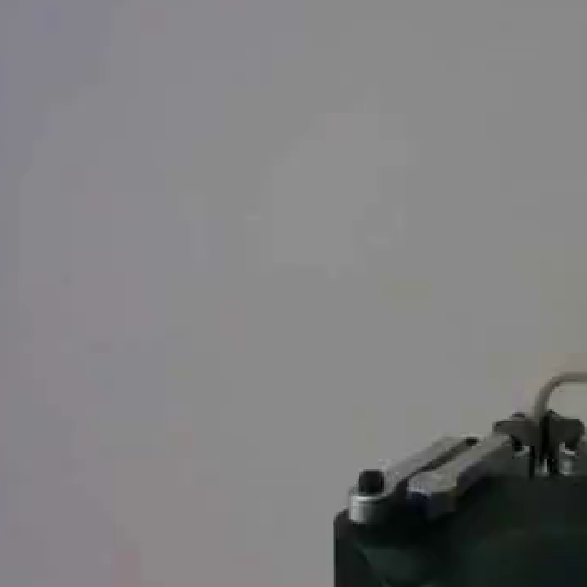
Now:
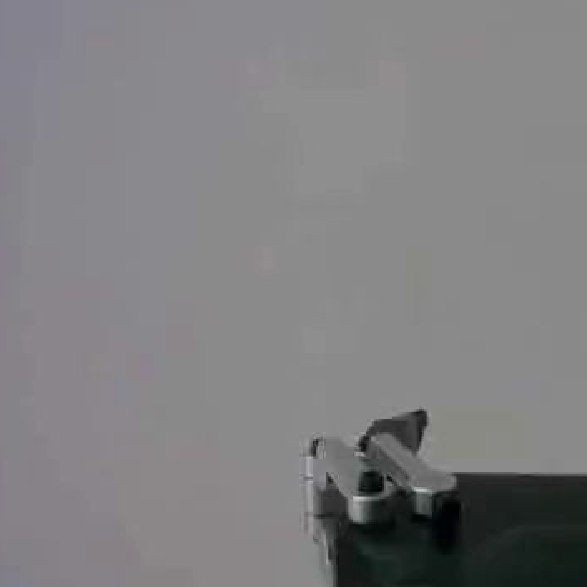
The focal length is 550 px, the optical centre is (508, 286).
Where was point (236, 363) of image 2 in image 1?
[243, 163]
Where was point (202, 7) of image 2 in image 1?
out of view
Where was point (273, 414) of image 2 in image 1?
[298, 208]
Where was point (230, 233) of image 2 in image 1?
[189, 16]
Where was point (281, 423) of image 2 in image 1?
[309, 214]
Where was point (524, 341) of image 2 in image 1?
[549, 47]
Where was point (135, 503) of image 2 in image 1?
[189, 336]
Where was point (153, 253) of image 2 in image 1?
[115, 64]
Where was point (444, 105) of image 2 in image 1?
out of view
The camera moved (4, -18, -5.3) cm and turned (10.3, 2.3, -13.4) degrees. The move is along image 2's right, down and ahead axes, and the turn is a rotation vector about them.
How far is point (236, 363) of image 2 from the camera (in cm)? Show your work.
Match in image 1: (243, 163)
Lens distortion: small
Without the rotation = (243, 163) rotated by (-10.3, -2.3, 13.4) degrees = (249, 202)
Disparity in y = 202 - 363 = -161 px
Pixels from centre = 202 - 286 = -84 px
Depth = (focal length * move down - pixels from centre * move ahead) / disparity = (550 * (-18) - (-84) * (-5.3)) / (-161) = (-9900 - 445.2) / (-161) = -10345.2 / (-161) = 64.3 cm
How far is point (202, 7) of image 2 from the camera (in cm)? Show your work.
Match in image 1: out of view, so can't triangulate
Estimated depth ~ 64.1 cm
